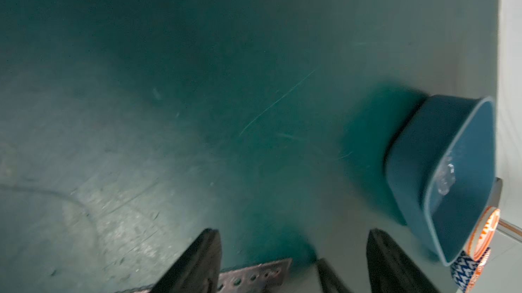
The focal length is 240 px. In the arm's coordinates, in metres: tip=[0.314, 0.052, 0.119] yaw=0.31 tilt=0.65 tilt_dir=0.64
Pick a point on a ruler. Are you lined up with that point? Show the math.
Ruler: pixel (253, 279)
Spot straight below the gripper: (214, 153)
Offset right in the picture ≈ 0.026 m
Offset up in the picture ≈ -0.131 m
Picture right, in the arm's axes = (cos(yaw), sin(yaw)) = (cos(0.31), sin(0.31)) = (0.952, 0.305)
Picture up, in the arm's axes = (-sin(yaw), cos(yaw)) = (-0.305, 0.952)
Move = offset right × picture right + offset up × picture up = 0.026 × (0.952, 0.305) + (-0.131) × (-0.305, 0.952) = (0.065, -0.117) m
Goal = tip + move = (0.314, 0.052) + (0.065, -0.117) = (0.379, -0.065) m
Distance to move = √(0.065² + (-0.117)²) = 0.134 m
Lined up (within 0.02 m)? 0.134 ≥ 0.02, so no
